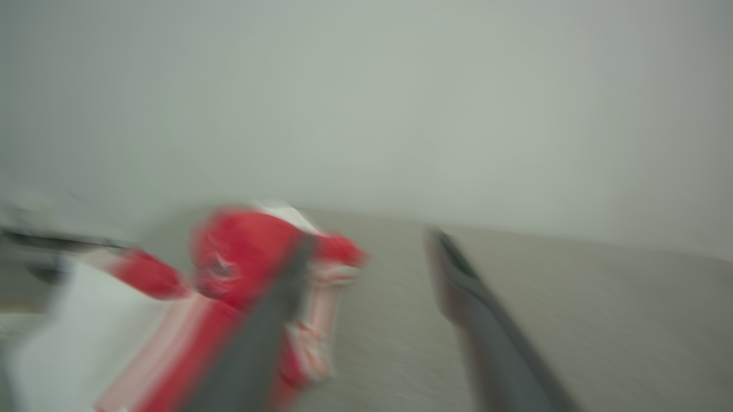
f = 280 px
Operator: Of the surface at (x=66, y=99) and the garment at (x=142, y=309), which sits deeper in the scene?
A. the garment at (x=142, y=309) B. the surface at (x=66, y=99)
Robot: B.
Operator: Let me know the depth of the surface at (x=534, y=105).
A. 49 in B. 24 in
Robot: B.
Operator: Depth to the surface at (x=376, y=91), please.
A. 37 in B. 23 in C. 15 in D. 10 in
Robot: B.
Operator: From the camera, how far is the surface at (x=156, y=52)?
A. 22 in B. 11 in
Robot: A.
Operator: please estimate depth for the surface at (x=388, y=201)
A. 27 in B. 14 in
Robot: A.
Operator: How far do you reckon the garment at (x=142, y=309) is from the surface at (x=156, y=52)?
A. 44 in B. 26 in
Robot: B.
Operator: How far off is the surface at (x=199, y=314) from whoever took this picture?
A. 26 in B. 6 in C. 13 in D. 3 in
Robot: B.
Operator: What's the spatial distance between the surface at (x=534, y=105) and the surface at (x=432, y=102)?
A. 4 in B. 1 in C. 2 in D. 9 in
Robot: D.
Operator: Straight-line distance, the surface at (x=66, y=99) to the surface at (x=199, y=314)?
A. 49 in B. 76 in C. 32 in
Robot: C.
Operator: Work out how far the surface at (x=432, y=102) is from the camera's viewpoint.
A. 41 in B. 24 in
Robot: B.
